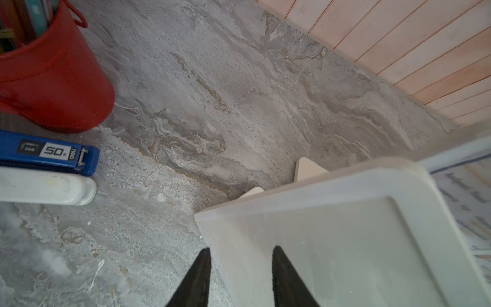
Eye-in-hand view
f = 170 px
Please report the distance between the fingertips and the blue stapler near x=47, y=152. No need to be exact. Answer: 20 centimetres
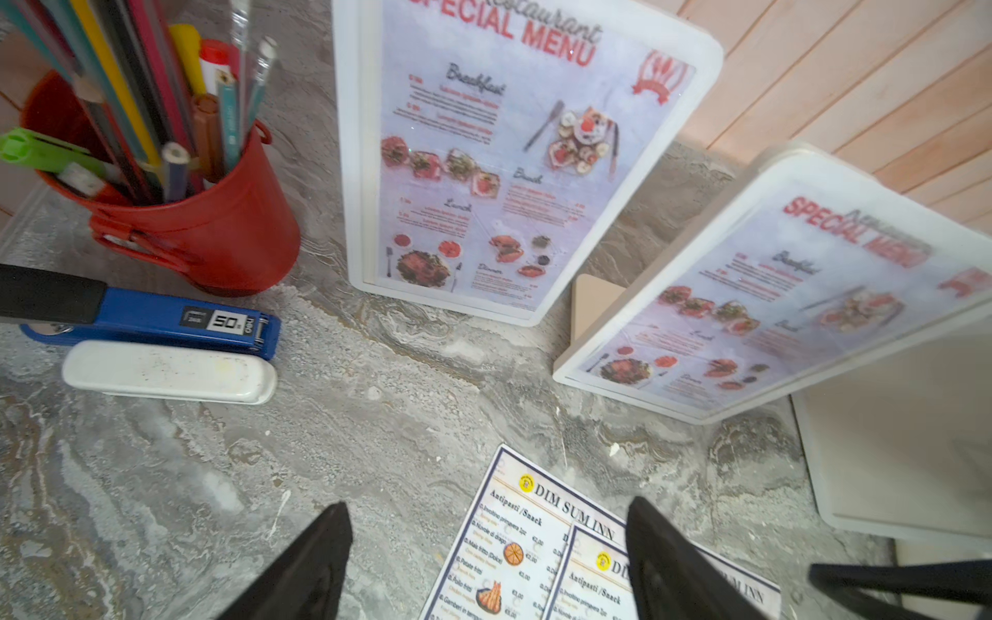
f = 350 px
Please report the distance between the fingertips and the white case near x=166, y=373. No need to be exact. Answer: 23 centimetres
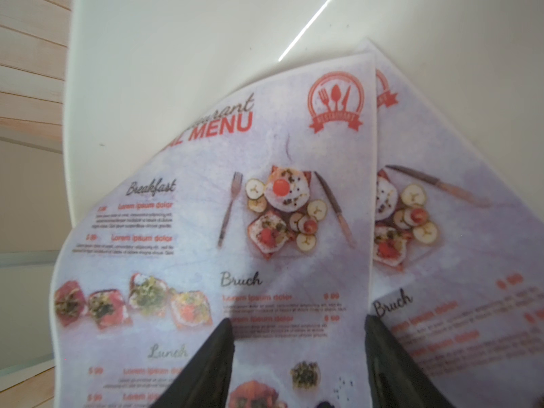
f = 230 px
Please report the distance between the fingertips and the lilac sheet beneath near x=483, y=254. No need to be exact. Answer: 7 centimetres
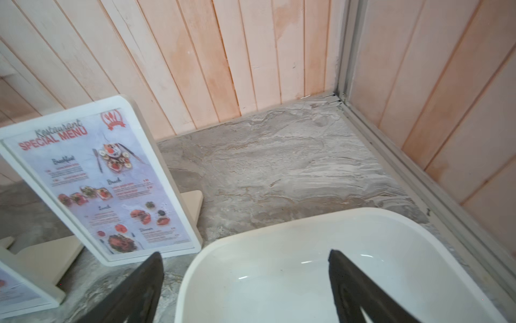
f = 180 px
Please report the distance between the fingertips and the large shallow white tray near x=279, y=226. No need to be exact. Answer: 11 centimetres
